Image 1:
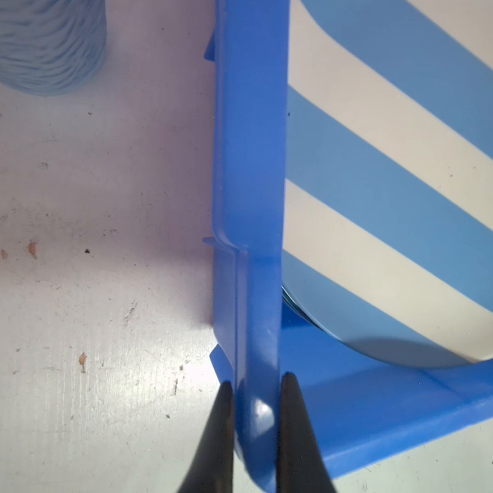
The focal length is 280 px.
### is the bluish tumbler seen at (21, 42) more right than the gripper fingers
no

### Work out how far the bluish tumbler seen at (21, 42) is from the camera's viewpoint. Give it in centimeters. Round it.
9

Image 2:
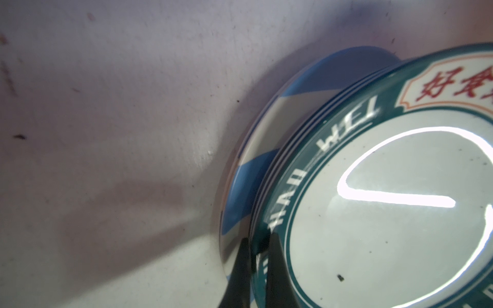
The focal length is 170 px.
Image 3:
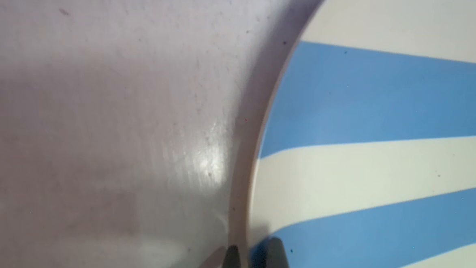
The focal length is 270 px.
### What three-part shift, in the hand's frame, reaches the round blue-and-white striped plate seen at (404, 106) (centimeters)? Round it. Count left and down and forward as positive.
(-7, -4, +4)

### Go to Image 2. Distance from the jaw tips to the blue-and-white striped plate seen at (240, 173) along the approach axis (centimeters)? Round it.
1

